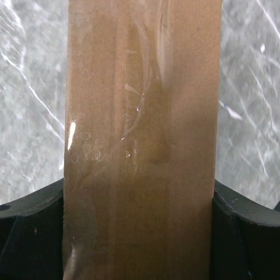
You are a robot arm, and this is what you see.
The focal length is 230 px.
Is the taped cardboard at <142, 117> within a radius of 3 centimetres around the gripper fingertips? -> Nope
